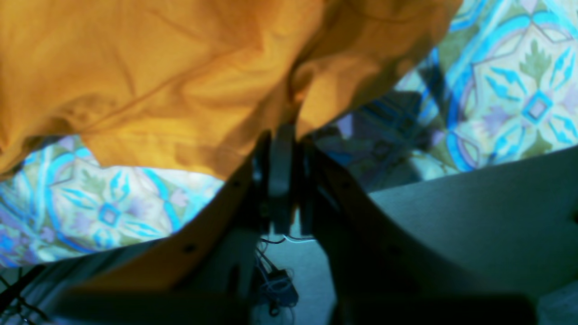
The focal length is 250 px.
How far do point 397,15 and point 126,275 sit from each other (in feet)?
0.409

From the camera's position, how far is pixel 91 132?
12.7 centimetres

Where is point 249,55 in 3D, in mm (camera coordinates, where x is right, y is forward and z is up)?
(-17, 109, 47)

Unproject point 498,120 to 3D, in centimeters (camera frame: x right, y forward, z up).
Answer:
(10.7, 12.5, 2.2)

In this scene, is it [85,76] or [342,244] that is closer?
[342,244]

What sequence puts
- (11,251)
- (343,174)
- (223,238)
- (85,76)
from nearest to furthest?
(223,238), (343,174), (85,76), (11,251)

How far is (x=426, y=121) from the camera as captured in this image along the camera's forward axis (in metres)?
0.127

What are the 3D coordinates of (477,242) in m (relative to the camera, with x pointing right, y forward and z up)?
(0.713, 0.927, -0.300)

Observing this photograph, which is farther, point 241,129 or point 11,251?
point 11,251

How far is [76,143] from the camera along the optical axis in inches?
5.55

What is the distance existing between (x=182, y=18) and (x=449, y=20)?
116 mm

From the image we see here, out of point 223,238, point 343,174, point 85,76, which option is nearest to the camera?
point 223,238

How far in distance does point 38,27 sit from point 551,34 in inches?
9.07

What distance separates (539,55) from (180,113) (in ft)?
0.564

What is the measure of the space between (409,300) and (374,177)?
0.108 meters

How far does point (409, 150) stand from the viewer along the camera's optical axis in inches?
5.27

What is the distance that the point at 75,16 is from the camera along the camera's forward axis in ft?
0.349

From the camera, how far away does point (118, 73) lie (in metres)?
0.114

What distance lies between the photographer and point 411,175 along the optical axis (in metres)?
0.139

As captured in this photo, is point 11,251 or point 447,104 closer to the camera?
point 447,104

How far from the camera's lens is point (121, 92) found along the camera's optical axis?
0.117m

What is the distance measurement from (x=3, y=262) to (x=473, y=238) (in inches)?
46.86

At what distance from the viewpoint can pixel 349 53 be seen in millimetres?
103
